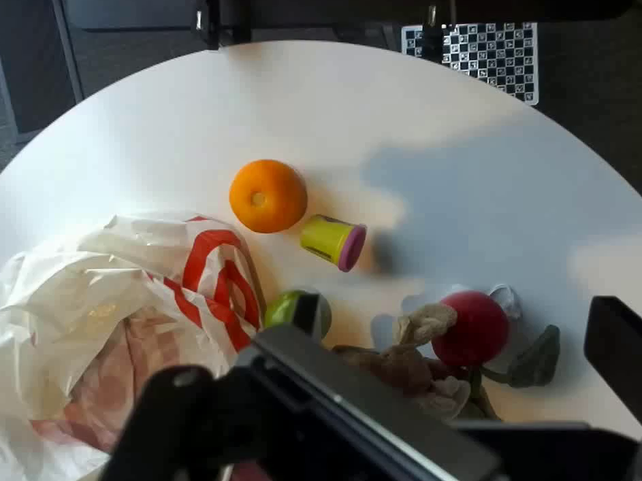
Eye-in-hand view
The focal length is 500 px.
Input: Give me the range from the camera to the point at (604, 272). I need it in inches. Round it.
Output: 19 inches.
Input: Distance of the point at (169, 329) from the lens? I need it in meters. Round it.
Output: 0.58 meters.
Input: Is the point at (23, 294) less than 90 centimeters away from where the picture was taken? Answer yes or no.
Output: Yes.
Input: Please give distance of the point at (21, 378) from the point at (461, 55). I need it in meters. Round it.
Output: 1.02 meters.
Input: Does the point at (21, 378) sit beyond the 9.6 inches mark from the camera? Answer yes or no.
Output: Yes.
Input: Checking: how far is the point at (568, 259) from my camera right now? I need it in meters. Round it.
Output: 0.48 meters.
